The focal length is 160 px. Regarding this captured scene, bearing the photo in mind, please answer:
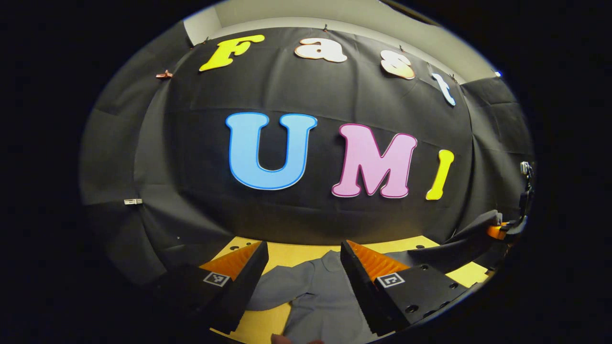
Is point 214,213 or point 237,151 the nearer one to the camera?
point 237,151

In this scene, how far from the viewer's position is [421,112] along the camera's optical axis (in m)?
0.51

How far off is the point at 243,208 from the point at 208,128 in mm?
406

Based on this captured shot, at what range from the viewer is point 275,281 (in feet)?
1.26

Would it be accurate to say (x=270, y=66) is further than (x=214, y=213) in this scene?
No

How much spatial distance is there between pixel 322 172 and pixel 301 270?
43.5cm

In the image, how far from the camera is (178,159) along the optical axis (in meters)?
0.52

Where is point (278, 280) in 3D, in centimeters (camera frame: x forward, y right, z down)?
(39.5, -9.0, 40.0)

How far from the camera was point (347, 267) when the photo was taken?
108 mm

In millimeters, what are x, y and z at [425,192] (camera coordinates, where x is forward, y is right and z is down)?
(587, 598, 96)

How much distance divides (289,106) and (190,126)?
17.54 inches

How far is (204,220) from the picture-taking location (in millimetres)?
603

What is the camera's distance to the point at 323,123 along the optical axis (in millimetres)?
530

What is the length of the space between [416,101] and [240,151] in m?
0.82

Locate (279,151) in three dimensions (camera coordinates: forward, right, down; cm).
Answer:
(53.8, -9.4, -9.9)

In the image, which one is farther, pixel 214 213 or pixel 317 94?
pixel 214 213

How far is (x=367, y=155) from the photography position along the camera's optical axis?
0.55 metres

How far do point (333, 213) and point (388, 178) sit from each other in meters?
0.28

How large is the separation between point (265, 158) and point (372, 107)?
1.584ft

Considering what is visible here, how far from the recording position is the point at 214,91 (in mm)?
473

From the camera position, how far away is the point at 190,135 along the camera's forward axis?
505 millimetres
